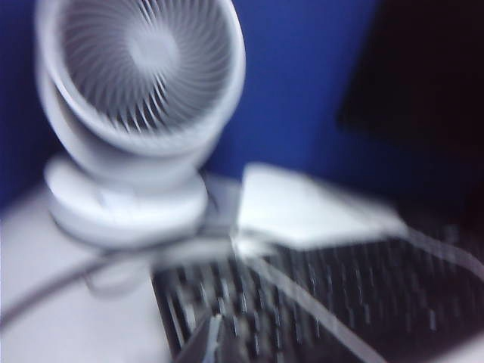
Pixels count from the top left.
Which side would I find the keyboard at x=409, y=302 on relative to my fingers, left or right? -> right
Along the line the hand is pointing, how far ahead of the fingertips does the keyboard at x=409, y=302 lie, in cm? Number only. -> 17.8
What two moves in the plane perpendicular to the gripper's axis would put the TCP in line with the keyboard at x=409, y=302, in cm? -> right by 16.6 / down by 18.9
